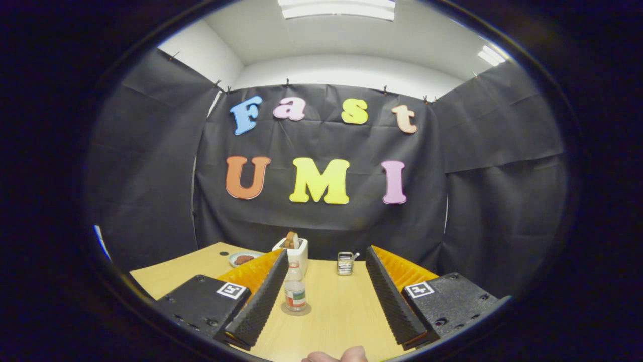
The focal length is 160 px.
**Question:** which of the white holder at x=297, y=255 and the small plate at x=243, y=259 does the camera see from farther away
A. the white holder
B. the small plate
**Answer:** B

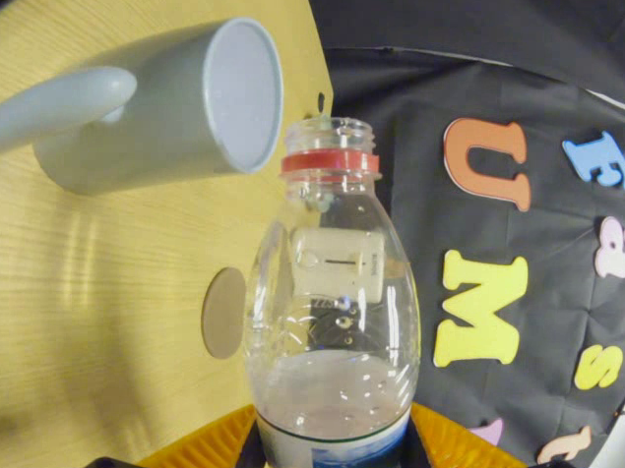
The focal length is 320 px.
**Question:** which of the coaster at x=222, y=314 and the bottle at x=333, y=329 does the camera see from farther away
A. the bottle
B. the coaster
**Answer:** B

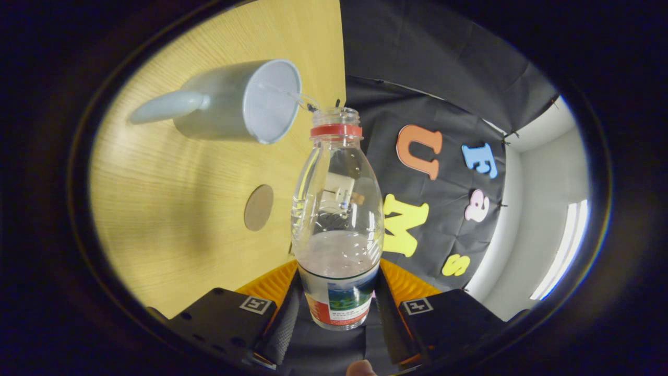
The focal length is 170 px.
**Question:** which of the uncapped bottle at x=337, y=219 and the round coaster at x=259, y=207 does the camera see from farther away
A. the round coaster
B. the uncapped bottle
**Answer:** A

